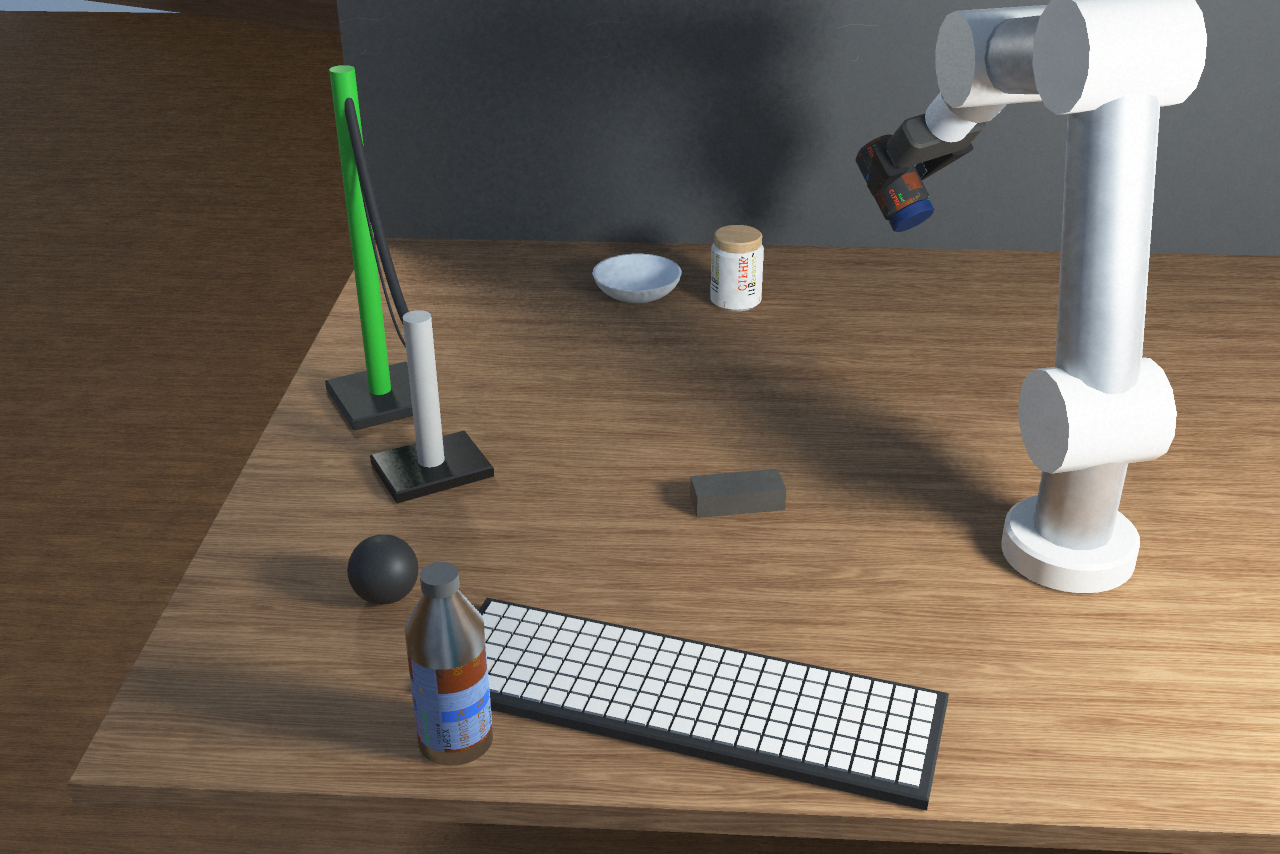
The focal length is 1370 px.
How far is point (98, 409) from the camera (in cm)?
299.3
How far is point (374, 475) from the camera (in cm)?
149.9
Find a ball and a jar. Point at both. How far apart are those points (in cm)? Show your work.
Ball: at (382, 569), depth ≈ 126.8 cm
Jar: at (737, 268), depth ≈ 179.6 cm
Gap in the image plane ≈ 50.1 cm
Depth gap = 179.6 - 126.8 = 52.8 cm
Distance = sqrt(gap in the image plane^2 + depth gap^2) = sqrt(50.1^2 + 52.8^2) = 72.8 cm
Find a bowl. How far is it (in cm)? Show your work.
Location: (637, 277)
Edges: (594, 278), (679, 278)
Size in the image = 679 - 594 = 85 px
Actual size ≈ 11.7 cm
Distance from the camera = focal length * actual size / size in the image = 1370 * 11.7 / 85 = 188.6 cm
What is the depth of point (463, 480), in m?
1.477
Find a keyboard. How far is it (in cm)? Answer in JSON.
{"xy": [715, 702], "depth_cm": 116.7}
